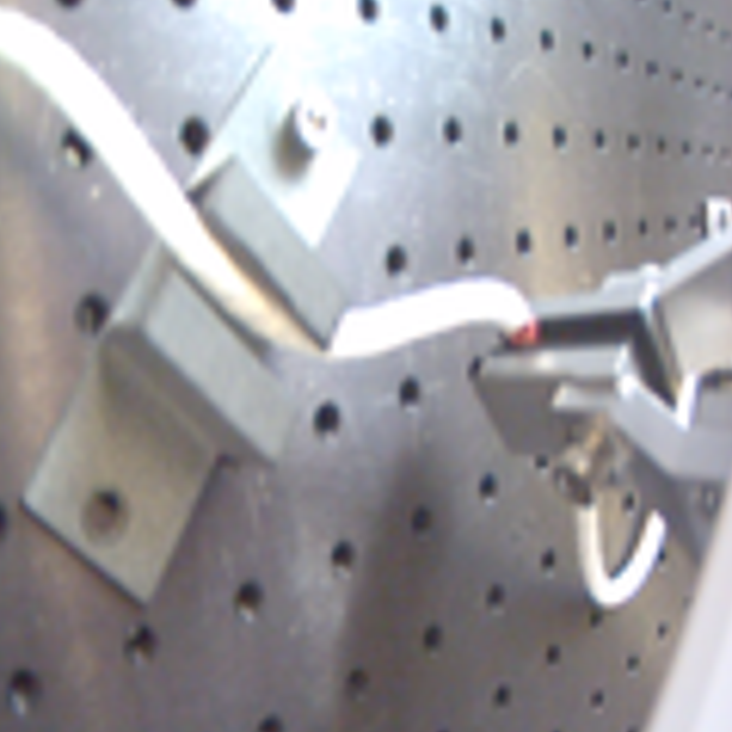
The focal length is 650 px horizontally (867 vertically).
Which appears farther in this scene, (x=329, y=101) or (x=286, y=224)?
(x=329, y=101)

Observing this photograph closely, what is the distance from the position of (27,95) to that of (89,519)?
0.200ft

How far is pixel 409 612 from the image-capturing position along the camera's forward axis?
158 mm

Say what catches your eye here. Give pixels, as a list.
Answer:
- cable [212,267]

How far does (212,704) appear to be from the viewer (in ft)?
0.413

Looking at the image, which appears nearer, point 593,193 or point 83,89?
point 83,89

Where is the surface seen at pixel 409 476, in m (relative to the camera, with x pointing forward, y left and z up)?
(0.158, -0.011, -0.020)

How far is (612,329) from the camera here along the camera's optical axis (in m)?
0.116

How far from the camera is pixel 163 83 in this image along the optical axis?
0.398ft

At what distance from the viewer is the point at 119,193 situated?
116mm

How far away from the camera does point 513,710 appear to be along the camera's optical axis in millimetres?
182

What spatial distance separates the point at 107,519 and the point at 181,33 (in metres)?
0.075

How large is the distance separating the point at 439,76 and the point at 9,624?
14.1cm

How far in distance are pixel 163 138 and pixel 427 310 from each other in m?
0.058

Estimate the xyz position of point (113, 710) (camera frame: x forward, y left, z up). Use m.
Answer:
(0.113, 0.049, -0.051)

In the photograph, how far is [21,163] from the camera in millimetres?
105

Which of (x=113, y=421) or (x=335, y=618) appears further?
(x=335, y=618)

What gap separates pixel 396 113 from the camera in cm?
15.7
